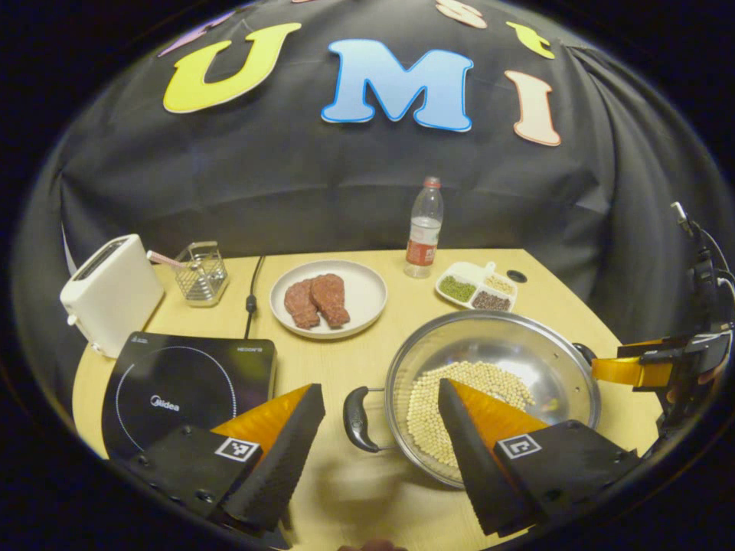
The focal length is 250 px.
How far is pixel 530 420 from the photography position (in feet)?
0.249

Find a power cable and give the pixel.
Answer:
(251,298)

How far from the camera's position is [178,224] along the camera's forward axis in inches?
18.87

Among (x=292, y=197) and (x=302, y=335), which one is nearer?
(x=302, y=335)

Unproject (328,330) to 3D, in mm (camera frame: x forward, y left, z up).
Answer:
(380, 62, -99)

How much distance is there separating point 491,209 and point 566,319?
37.1cm

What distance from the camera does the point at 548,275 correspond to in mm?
519

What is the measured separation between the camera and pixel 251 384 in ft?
0.767

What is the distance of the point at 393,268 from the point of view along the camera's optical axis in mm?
544

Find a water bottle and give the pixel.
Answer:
[423,229]

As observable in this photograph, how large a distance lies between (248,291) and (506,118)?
76.0 cm

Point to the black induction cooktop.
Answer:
(184, 389)

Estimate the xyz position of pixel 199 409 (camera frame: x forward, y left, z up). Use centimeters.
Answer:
(18.8, 19.3, -17.2)

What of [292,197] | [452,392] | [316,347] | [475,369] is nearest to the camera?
[452,392]

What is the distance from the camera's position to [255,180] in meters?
0.466

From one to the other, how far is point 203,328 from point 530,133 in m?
0.914

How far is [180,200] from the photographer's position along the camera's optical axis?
44.3 cm

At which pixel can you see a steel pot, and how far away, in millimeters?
(499, 343), 304 millimeters

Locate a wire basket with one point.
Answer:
(202, 274)

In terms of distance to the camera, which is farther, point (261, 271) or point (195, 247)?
point (261, 271)

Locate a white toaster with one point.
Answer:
(111,295)

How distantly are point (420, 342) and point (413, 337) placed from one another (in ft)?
0.043

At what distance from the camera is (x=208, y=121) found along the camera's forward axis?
1.132 ft
